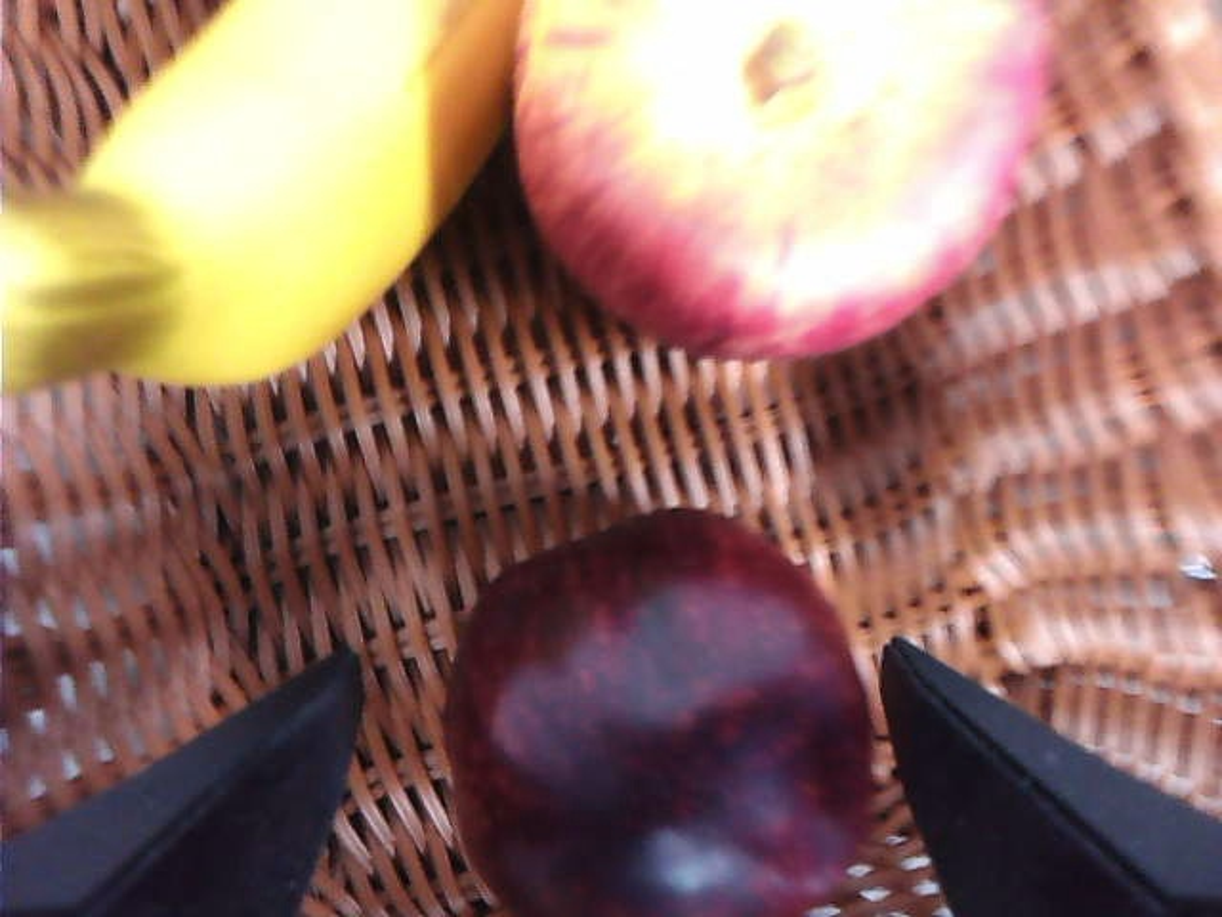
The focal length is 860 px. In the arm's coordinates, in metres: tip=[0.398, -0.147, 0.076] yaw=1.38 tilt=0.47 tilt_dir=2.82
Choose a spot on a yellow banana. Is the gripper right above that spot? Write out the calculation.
Yellow banana: at (260, 191)
Going straight down, the gripper lands at: (632, 667)
Error right in the picture ≈ -0.044 m
Error up in the picture ≈ 0.057 m
Picture right, in the arm's axes = (cos(yaw), sin(yaw)) = (cos(1.38), sin(1.38)) = (0.190, 0.982)
Picture up, in the arm's axes = (-sin(yaw), cos(yaw)) = (-0.982, 0.190)
Move = error right × picture right + error up × picture up = -0.044 × (0.190, 0.982) + 0.057 × (-0.982, 0.190) = (-0.064, -0.032) m
Target = tip + move = (0.398, -0.147) + (-0.064, -0.032) = (0.334, -0.179) m
Length of the move = √((-0.064)² + (-0.032)²) = 0.072 m
Lined up (within 0.02 m)? 0.072 ≥ 0.02, so no
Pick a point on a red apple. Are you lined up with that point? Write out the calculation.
Red apple: at (760, 176)
Going straight down, the gripper lands at: (632, 667)
Error right in the picture ≈ 0.014 m
Error up in the picture ≈ 0.060 m
Picture right, in the arm's axes = (cos(yaw), sin(yaw)) = (cos(1.38), sin(1.38)) = (0.190, 0.982)
Picture up, in the arm's axes = (-sin(yaw), cos(yaw)) = (-0.982, 0.190)
Move = error right × picture right + error up × picture up = 0.014 × (0.190, 0.982) + 0.060 × (-0.982, 0.190) = (-0.056, 0.025) m
Target = tip + move = (0.398, -0.147) + (-0.056, 0.025) = (0.342, -0.122) m
Length of the move = √((-0.056)² + 0.025²) = 0.061 m
Lined up (within 0.02 m)? 0.061 ≥ 0.02, so no
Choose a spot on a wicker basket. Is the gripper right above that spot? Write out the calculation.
Wicker basket: at (995, 476)
Going straight down, the gripper lands at: (632, 667)
Error right in the picture ≈ 0.066 m
Error up in the picture ≈ 0.029 m
Picture right, in the arm's axes = (cos(yaw), sin(yaw)) = (cos(1.38), sin(1.38)) = (0.190, 0.982)
Picture up, in the arm's axes = (-sin(yaw), cos(yaw)) = (-0.982, 0.190)
Move = error right × picture right + error up × picture up = 0.066 × (0.190, 0.982) + 0.029 × (-0.982, 0.190) = (-0.016, 0.070) m
Target = tip + move = (0.398, -0.147) + (-0.016, 0.070) = (0.382, -0.077) m
Length of the move = √((-0.016)² + 0.070²) = 0.072 m
Lined up (within 0.02 m)? 0.072 ≥ 0.02, so no
